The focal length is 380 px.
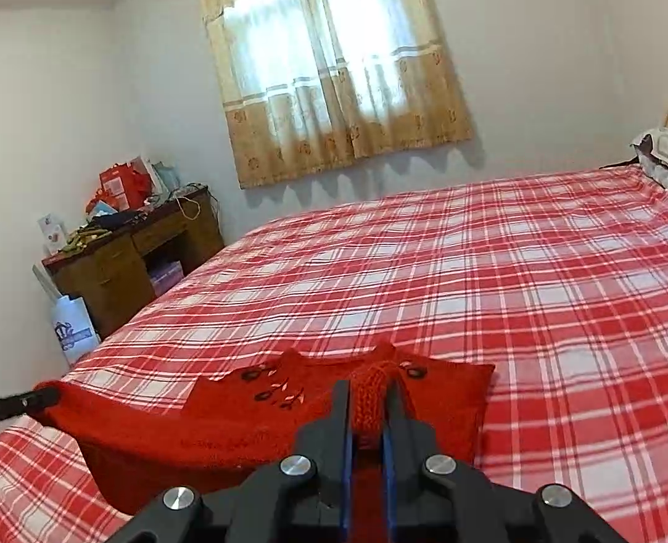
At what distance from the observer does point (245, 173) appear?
2423 mm

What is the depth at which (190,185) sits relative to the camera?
8.269 ft

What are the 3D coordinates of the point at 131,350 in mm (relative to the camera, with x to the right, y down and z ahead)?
(-453, 167, 743)

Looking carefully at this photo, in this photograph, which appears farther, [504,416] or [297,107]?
[297,107]

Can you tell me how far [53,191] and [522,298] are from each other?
2589 millimetres

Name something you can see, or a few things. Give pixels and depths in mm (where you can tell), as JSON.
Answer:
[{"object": "cluttered wooden desk", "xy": [129, 262], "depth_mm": 1913}, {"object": "curtained window", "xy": [333, 71]}]

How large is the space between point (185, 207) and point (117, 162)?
73.9cm

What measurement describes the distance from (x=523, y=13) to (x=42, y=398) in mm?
2369

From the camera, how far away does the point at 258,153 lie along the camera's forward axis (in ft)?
7.693

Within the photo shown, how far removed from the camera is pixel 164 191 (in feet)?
8.211

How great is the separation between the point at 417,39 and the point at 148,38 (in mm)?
2019

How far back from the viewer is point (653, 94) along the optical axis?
1.146 m

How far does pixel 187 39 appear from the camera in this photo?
2.197 meters

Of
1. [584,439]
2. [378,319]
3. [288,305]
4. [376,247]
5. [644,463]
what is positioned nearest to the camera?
[644,463]

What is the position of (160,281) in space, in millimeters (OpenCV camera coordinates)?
(-1071, 48, 2162)

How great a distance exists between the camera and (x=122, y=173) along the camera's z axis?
221.7cm

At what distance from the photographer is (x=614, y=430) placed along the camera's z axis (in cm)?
26.2

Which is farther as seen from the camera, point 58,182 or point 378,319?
point 58,182
